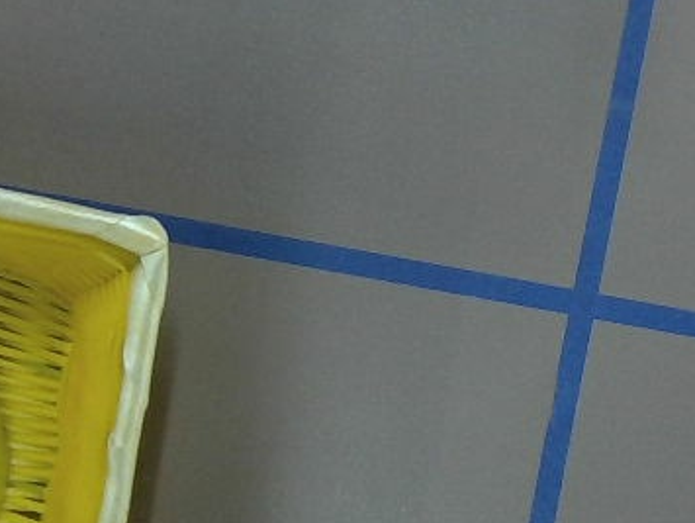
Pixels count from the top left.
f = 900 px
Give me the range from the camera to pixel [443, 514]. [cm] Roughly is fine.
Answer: Roughly 36 centimeters.
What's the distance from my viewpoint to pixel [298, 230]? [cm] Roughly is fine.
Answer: Roughly 35 centimeters.
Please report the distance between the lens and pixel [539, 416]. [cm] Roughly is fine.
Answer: Roughly 35 centimeters.
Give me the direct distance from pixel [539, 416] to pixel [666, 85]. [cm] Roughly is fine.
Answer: Roughly 14 centimeters.
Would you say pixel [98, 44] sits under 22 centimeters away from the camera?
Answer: No.
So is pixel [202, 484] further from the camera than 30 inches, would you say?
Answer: No.
